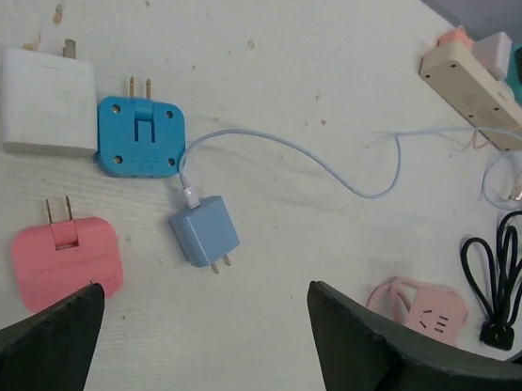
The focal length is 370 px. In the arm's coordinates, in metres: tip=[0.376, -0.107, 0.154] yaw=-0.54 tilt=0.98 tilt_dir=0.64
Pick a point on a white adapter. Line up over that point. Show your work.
White adapter: pixel (47, 101)
Spot straight below the gripper: (124, 266)
Offset right in the image ≈ -0.053 m
Offset up in the image ≈ 0.102 m
Image right, in the arm's axes = (cos(yaw), sin(yaw)) = (cos(-0.54), sin(-0.54)) = (0.858, -0.514)
Image up, in the arm's axes = (-sin(yaw), cos(yaw)) = (0.514, 0.858)
Move = offset right × image right + offset up × image up = -0.053 × (0.858, -0.514) + 0.102 × (0.514, 0.858) = (0.007, 0.115) m
New position = tip + move = (0.376, -0.107) + (0.007, 0.115) = (0.383, 0.008) m
Length of the move = √(0.007² + 0.115²) = 0.115 m
Lined up to begin with (within 0.02 m)? 0.115 ≥ 0.02, so no
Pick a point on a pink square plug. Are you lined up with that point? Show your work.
Pink square plug: pixel (66, 262)
Spot straight below the gripper: (124, 266)
Offset right in the image ≈ -0.038 m
Offset up in the image ≈ 0.004 m
Image right, in the arm's axes = (cos(yaw), sin(yaw)) = (cos(-0.54), sin(-0.54)) = (0.858, -0.514)
Image up, in the arm's axes = (-sin(yaw), cos(yaw)) = (0.514, 0.858)
Move = offset right × image right + offset up × image up = -0.038 × (0.858, -0.514) + 0.004 × (0.514, 0.858) = (-0.031, 0.023) m
New position = tip + move = (0.376, -0.107) + (-0.031, 0.023) = (0.345, -0.084) m
Length of the move = √((-0.031)² + 0.023²) = 0.039 m
Lined up (within 0.02 m)? 0.039 ≥ 0.02, so no
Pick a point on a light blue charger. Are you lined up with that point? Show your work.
Light blue charger: pixel (203, 228)
Spot straight below the gripper: (124, 266)
Offset right in the image ≈ 0.056 m
Offset up in the image ≈ 0.027 m
Image right, in the arm's axes = (cos(yaw), sin(yaw)) = (cos(-0.54), sin(-0.54)) = (0.858, -0.514)
Image up, in the arm's axes = (-sin(yaw), cos(yaw)) = (0.514, 0.858)
Move = offset right × image right + offset up × image up = 0.056 × (0.858, -0.514) + 0.027 × (0.514, 0.858) = (0.062, -0.006) m
New position = tip + move = (0.376, -0.107) + (0.062, -0.006) = (0.438, -0.113) m
Length of the move = √(0.062² + (-0.006)²) = 0.062 m
Lined up (within 0.02 m)? 0.062 ≥ 0.02, so no
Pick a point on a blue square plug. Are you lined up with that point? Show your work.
Blue square plug: pixel (138, 136)
Spot straight below the gripper: (124, 266)
Offset right in the image ≈ 0.009 m
Offset up in the image ≈ 0.093 m
Image right, in the arm's axes = (cos(yaw), sin(yaw)) = (cos(-0.54), sin(-0.54)) = (0.858, -0.514)
Image up, in the arm's axes = (-sin(yaw), cos(yaw)) = (0.514, 0.858)
Move = offset right × image right + offset up × image up = 0.009 × (0.858, -0.514) + 0.093 × (0.514, 0.858) = (0.056, 0.075) m
New position = tip + move = (0.376, -0.107) + (0.056, 0.075) = (0.432, -0.032) m
Length of the move = √(0.056² + 0.075²) = 0.094 m
Lined up (within 0.02 m)? 0.094 ≥ 0.02, so no
